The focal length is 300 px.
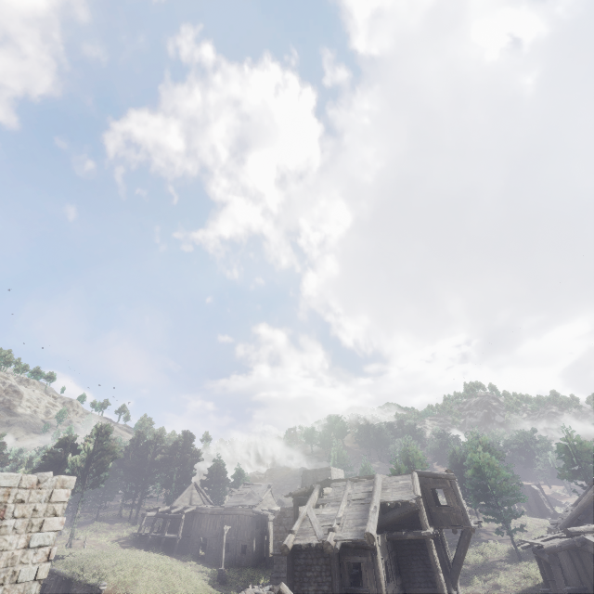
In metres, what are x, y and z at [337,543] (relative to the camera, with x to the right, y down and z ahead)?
(2.10, 12.81, 15.45)

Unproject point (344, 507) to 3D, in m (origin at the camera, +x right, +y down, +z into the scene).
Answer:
(2.97, 13.08, 18.48)

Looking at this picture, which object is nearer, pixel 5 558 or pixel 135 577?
pixel 5 558

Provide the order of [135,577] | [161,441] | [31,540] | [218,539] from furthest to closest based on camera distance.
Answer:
[161,441] > [218,539] > [135,577] > [31,540]

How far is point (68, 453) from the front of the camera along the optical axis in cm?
3856

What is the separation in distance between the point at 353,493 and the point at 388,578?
4533 mm

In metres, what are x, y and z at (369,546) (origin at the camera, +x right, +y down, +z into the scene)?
(3.77, 12.91, 15.38)

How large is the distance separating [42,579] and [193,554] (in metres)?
38.3

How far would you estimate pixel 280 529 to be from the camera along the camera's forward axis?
31516 millimetres

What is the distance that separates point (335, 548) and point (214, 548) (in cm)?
3329

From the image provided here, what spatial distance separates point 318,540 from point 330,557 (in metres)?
0.97

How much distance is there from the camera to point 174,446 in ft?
201

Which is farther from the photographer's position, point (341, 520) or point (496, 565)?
point (496, 565)

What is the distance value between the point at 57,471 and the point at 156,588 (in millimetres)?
25804

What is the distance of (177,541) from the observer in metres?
38.6

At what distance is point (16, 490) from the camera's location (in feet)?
32.9

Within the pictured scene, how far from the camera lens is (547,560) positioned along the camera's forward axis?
18625 millimetres

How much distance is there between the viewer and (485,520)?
1198 inches

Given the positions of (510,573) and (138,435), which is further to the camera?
(138,435)

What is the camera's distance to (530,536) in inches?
1437

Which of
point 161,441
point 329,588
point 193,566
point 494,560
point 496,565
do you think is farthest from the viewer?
point 161,441

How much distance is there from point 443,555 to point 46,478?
68.4 feet

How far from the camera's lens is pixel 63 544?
3778 cm
